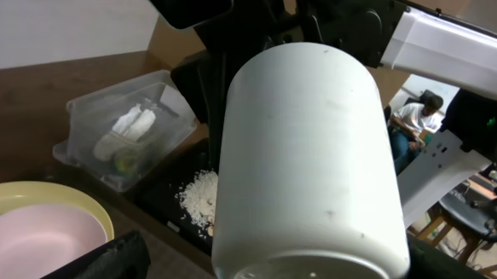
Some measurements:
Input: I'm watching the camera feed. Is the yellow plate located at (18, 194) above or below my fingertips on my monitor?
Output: above
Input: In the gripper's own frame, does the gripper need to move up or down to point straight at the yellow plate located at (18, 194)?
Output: down
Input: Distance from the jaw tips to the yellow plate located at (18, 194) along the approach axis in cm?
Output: 22.7
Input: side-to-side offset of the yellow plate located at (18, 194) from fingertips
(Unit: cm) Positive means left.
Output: +33.4
